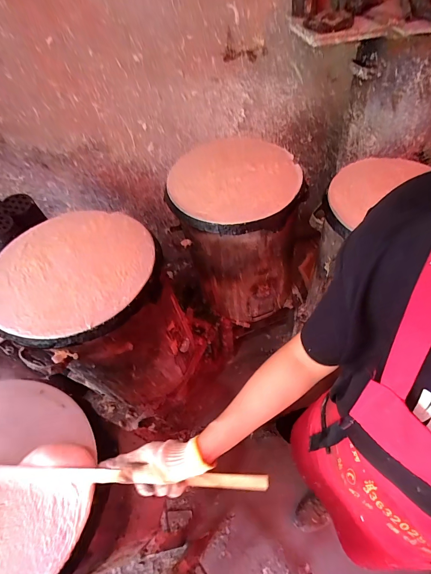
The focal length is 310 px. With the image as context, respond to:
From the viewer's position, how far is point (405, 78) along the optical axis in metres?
1.066

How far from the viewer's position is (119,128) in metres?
1.372

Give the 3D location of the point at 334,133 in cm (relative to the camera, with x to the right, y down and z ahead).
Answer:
(61.7, -74.7, 160.5)

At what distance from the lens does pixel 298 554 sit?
988mm

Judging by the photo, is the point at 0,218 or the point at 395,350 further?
the point at 0,218

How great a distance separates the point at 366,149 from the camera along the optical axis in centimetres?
126.7

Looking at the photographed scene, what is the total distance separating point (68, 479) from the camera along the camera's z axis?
483 millimetres

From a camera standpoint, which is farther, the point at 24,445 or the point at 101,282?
the point at 101,282

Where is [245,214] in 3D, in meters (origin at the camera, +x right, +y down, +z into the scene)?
(0.090, -0.180, 0.844)

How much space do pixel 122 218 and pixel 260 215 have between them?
1.190ft

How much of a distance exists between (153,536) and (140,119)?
1.467 metres

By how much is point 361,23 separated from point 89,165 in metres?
1.120

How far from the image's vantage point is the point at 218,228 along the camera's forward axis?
85.0 centimetres

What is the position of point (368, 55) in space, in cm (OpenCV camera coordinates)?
(53.4, -76.7, 110.7)

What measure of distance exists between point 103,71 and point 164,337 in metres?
0.925

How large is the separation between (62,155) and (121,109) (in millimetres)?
318

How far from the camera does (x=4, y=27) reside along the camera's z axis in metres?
1.080

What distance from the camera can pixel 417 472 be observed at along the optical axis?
226 millimetres

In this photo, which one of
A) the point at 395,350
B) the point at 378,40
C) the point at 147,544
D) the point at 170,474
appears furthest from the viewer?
the point at 378,40

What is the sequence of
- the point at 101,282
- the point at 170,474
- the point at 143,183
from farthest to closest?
the point at 143,183
the point at 101,282
the point at 170,474

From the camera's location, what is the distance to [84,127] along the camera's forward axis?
4.399ft

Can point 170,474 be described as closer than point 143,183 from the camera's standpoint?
Yes

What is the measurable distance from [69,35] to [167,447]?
4.053ft
